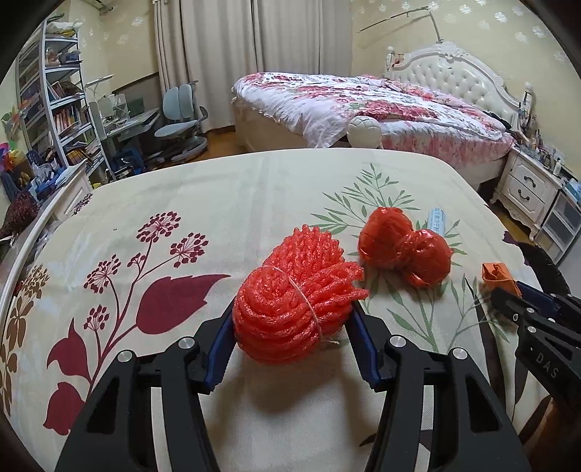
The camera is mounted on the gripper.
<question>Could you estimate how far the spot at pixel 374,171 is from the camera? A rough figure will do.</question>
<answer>around 28 cm</answer>
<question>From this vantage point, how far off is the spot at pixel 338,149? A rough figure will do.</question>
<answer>around 33 cm</answer>
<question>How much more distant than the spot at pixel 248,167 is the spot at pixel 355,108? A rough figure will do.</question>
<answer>around 26 cm</answer>
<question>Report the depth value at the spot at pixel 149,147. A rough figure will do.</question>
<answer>around 207 cm</answer>
